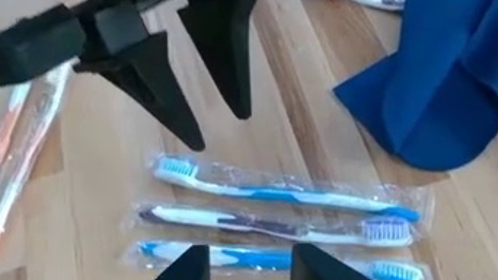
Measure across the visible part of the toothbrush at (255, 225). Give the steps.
Real size ≈ 18.4 cm
Edge pixels: (143, 219), (412, 234)
Size in the image = √((412 − 143)² + (234 − 219)²) = 269 px
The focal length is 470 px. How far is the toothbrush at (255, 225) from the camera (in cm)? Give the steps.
Depth = focal length × real size ÷ size in the image = 470 × 18.4 ÷ 269 = 32.1 cm
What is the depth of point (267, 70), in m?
0.38
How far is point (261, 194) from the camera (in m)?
0.33
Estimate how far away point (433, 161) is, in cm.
31.9
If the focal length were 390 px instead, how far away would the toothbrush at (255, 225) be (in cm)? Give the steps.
Depth = focal length × real size ÷ size in the image = 390 × 18.4 ÷ 269 = 26.7 cm
